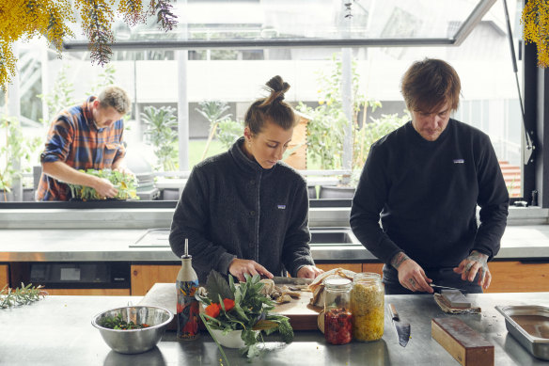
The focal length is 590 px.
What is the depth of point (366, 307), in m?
1.613
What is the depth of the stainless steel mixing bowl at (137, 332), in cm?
153.0
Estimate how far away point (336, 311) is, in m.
1.602
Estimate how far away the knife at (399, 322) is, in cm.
168.1
